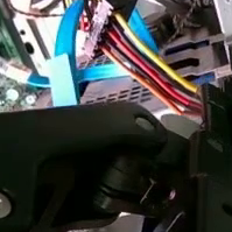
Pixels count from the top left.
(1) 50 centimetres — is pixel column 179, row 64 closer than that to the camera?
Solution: yes
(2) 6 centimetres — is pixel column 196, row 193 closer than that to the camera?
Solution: no
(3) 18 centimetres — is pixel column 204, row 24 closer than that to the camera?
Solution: no
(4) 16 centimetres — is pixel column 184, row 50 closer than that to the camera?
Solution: no
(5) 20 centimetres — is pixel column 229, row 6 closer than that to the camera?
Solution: yes
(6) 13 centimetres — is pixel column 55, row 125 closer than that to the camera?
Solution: yes
